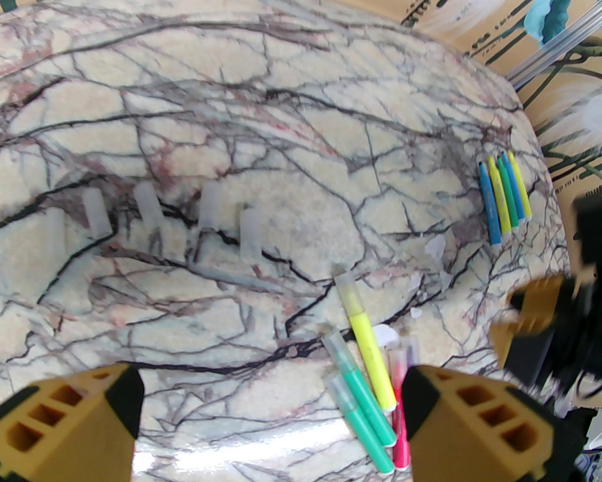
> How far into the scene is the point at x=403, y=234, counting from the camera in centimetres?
29.4
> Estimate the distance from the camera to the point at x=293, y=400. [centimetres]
22.0
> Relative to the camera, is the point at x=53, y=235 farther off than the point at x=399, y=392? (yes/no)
No.
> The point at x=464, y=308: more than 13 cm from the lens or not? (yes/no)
Yes.
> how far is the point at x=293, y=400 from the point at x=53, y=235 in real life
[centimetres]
22.2
